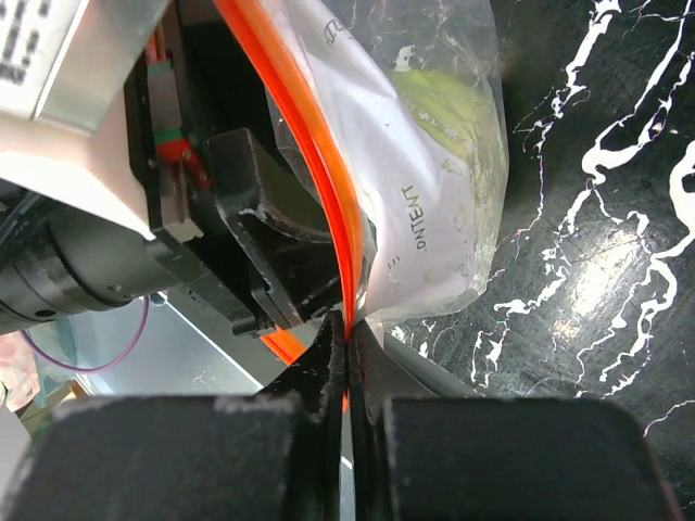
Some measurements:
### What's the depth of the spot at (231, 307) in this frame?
The spot at (231, 307) has a depth from the camera of 154 millimeters.

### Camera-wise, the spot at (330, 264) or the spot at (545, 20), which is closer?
From the camera's viewpoint, the closer of the spot at (330, 264) and the spot at (545, 20) is the spot at (330, 264).

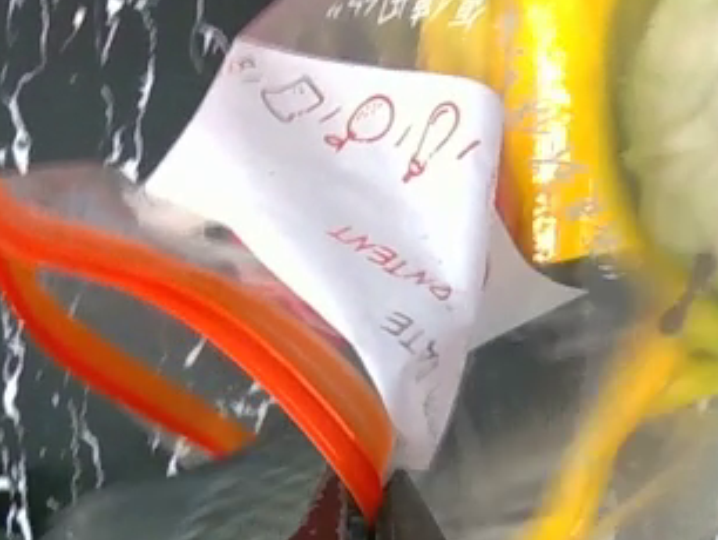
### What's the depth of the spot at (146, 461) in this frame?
The spot at (146, 461) has a depth from the camera of 420 millimeters.

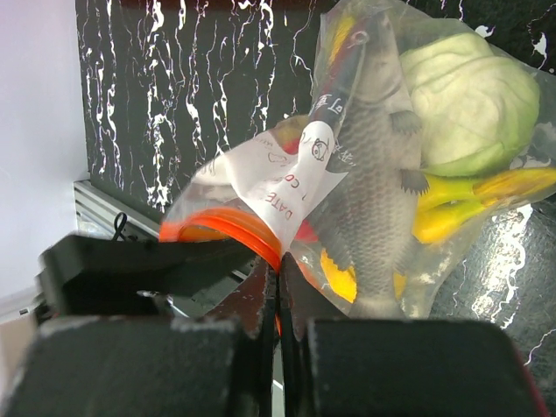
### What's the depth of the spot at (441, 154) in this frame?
The spot at (441, 154) has a depth from the camera of 215 millimeters.

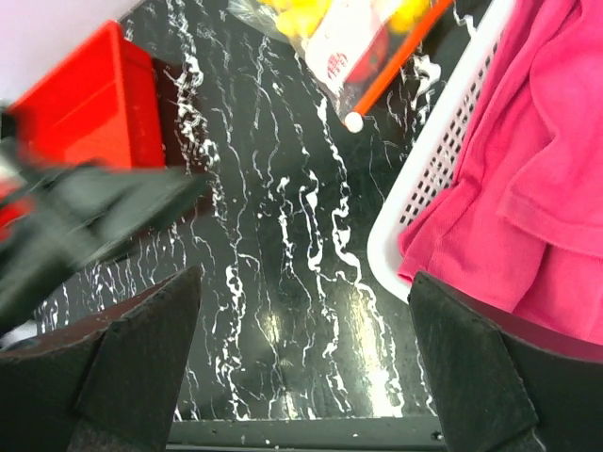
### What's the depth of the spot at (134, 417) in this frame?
The spot at (134, 417) has a depth from the camera of 94 millimeters.

